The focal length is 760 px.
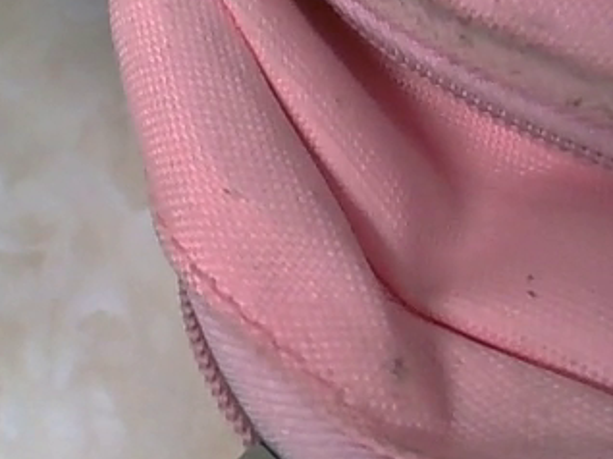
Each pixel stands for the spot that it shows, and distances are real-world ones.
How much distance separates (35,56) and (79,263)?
6.7cm

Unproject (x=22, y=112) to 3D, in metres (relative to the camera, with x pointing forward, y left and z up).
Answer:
(0.199, 0.074, 0.030)

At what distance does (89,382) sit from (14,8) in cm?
11.7

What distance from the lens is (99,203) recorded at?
0.586 ft

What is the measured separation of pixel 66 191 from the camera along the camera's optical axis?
0.18 meters

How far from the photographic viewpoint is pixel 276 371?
2.98 inches

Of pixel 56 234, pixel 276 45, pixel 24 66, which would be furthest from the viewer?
pixel 24 66

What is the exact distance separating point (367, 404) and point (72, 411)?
0.338 ft

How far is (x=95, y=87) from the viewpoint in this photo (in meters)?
0.20

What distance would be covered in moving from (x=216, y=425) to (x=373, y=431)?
0.08 meters

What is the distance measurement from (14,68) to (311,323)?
0.16 metres

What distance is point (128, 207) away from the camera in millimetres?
176

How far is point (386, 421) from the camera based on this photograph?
2.84 inches

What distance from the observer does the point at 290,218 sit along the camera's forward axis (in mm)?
79

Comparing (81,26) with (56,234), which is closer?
(56,234)

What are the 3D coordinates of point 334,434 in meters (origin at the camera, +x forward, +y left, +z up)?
(0.071, -0.003, -0.020)

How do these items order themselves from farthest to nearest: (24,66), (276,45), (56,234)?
(24,66) → (56,234) → (276,45)

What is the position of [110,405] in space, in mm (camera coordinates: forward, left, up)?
(155, 41, -37)

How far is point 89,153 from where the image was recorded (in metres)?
0.19

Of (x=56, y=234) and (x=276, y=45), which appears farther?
(x=56, y=234)

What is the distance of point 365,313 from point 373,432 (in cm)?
1.2

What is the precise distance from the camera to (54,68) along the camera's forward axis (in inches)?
7.99
